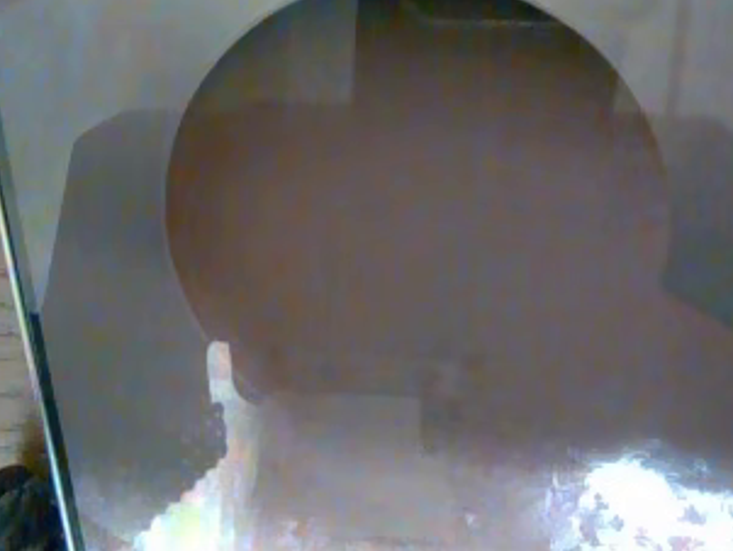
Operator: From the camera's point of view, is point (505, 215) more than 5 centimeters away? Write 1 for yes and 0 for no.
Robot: 1
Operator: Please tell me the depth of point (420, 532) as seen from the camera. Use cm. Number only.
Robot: 9.8
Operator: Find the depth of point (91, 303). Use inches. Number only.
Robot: 3.5
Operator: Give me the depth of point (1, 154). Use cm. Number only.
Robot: 8.2
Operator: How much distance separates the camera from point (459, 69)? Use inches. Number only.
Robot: 2.9
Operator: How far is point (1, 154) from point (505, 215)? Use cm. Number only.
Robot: 5.1
